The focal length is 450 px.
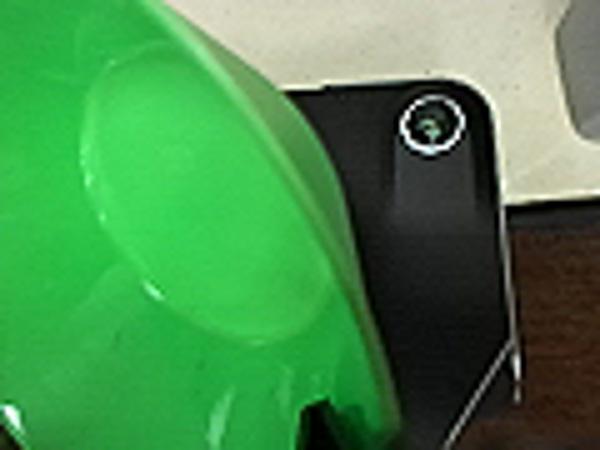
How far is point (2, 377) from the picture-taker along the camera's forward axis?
18.1cm

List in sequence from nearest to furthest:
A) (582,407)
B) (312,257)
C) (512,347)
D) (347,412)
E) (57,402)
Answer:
(347,412) < (312,257) < (57,402) < (512,347) < (582,407)

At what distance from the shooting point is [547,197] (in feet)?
2.197

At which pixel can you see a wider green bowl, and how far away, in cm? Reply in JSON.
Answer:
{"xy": [112, 242], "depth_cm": 19.2}

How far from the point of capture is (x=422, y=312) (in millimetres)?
402

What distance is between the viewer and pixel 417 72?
0.730m

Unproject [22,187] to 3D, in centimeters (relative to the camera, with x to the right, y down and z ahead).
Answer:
(-11.4, -1.6, 18.0)

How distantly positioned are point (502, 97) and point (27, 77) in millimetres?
685

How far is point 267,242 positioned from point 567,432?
2.156 ft

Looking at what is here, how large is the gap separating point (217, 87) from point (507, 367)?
0.349 meters

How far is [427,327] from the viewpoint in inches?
15.68

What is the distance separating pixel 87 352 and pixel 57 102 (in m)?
0.104

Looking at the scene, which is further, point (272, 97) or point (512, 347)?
point (512, 347)

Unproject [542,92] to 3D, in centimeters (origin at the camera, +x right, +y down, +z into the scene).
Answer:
(35.6, -19.6, 68.8)

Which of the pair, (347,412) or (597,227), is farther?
(597,227)

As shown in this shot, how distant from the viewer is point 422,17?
2.415ft

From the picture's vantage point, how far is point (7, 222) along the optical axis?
18.0 cm

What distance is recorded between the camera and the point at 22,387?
0.183 m
